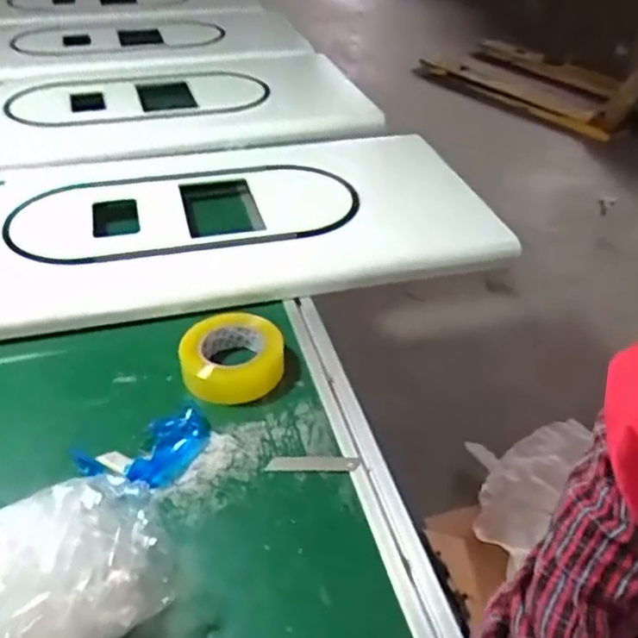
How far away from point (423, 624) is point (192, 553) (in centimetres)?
22.8

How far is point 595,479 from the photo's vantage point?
408 millimetres

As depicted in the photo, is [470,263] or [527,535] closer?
[470,263]

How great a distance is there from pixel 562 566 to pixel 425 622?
0.722ft

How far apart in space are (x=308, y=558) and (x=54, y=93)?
1271 mm

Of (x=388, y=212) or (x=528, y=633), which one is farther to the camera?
(x=388, y=212)

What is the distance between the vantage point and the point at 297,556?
64.2 centimetres

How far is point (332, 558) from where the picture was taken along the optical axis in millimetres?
649

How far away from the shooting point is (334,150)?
3.806ft

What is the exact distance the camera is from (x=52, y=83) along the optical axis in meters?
1.504

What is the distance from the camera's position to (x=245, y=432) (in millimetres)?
764

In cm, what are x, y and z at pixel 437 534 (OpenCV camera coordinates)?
(25.5, 46.3, 140.6)

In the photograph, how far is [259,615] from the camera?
0.593 metres

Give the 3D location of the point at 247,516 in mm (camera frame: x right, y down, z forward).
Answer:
(-75, 204, 677)

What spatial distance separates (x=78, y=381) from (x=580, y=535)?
2.025 feet

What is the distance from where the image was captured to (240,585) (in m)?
0.616

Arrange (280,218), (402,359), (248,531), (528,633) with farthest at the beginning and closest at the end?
(402,359), (280,218), (248,531), (528,633)

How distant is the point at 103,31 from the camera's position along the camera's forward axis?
1849 millimetres

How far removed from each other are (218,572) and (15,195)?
813 millimetres

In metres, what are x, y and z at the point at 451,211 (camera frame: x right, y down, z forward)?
(0.218, -0.177, 1.076)

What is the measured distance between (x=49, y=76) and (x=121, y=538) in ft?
4.217

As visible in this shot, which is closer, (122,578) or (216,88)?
(122,578)

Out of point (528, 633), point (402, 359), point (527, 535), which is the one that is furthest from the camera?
point (402, 359)
